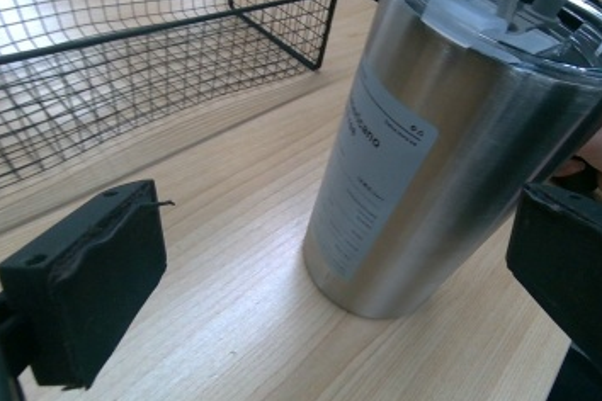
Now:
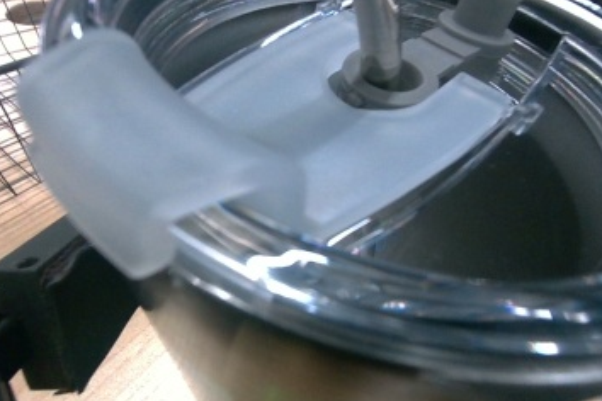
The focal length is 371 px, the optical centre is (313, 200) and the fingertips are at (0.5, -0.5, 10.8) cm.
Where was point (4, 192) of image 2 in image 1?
[164, 109]
